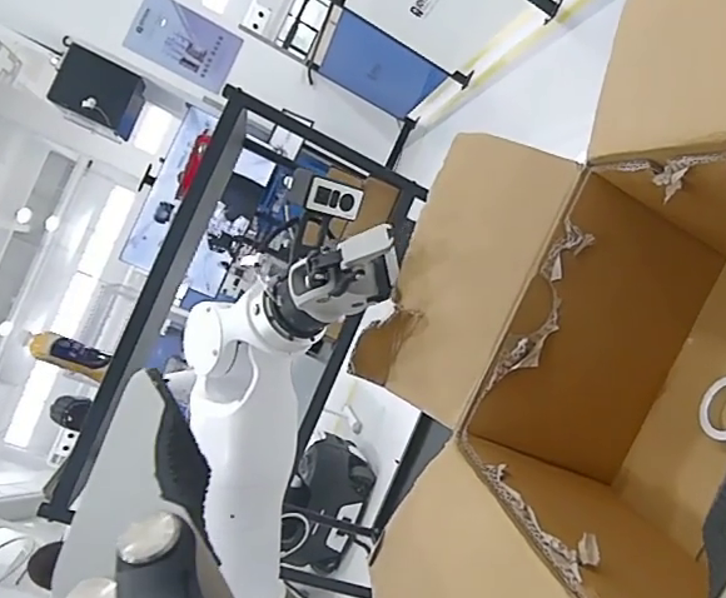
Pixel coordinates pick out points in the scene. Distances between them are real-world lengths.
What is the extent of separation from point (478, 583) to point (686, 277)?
292 millimetres

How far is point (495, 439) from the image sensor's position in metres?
0.462

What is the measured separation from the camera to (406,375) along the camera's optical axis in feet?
1.741

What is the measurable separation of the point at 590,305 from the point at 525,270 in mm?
61

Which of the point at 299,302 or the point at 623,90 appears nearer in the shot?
the point at 623,90

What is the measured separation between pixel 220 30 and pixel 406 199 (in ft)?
12.198

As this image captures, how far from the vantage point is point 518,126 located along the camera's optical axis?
3.071 meters

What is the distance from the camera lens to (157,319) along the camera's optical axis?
1.122 m

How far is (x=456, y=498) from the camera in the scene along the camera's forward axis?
407mm

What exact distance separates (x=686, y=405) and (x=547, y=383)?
0.114 metres

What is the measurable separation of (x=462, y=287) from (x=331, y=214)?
7.08 inches

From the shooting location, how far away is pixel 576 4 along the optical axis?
289.9cm

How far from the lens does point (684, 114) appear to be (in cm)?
32.5

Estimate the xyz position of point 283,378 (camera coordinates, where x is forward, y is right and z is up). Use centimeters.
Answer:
(63.2, -7.8, -8.4)

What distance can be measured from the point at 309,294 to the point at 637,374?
28.5cm

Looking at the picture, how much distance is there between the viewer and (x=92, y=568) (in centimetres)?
9.0

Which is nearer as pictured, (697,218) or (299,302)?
(697,218)

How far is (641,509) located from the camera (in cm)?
44.4

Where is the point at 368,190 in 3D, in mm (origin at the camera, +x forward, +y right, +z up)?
(1167, 8, 191)

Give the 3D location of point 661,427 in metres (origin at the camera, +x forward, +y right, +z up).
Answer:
(0.461, 0.239, -0.110)
